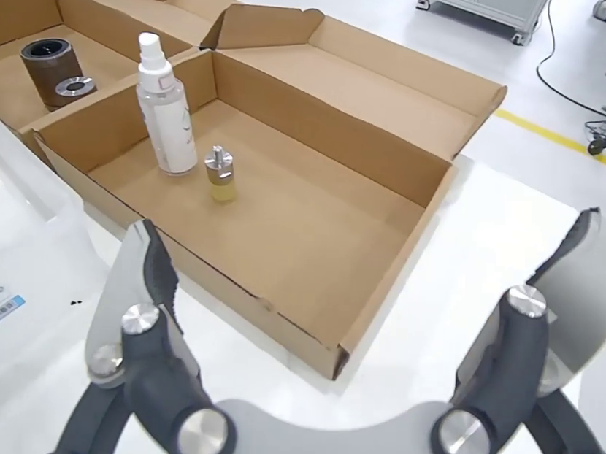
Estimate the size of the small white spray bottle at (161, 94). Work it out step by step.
Physical size ~ 13.6 cm
Opposite edges: (145, 32), (181, 173)
Apparent size = sqrt((181 - 145)**2 + (173 - 32)**2) = 146 px
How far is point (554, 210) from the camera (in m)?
0.416
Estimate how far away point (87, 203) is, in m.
0.319
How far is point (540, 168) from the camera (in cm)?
147.3
